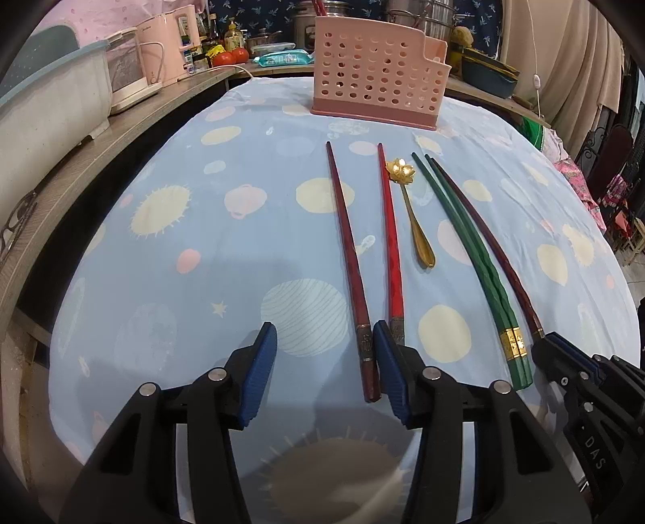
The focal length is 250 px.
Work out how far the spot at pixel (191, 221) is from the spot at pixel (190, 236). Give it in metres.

0.016

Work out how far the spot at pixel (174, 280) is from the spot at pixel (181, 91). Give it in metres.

0.431

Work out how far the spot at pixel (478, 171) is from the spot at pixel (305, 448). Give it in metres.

0.304

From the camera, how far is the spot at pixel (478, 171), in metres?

0.233

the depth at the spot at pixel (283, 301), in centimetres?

13.7

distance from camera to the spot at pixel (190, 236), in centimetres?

16.4

